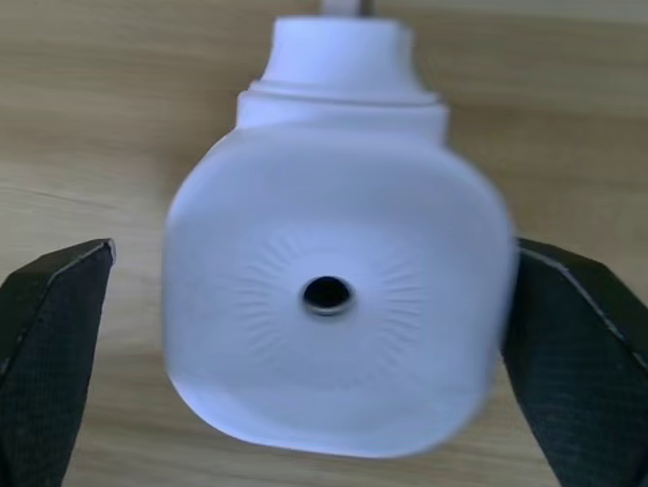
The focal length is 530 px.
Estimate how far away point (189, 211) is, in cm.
8.1
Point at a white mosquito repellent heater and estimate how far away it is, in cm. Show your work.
Location: (342, 252)
Opposite edges: (305, 450), (379, 19)
Size in pixels = √((379 - 305)² + (450 - 19)²) = 437 px
Real size ≈ 7.2 cm
Depth = focal length · real size / size in pixels = 530 · 7.2 / 437 = 8.7 cm
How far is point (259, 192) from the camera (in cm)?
7.9
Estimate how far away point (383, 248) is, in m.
0.08
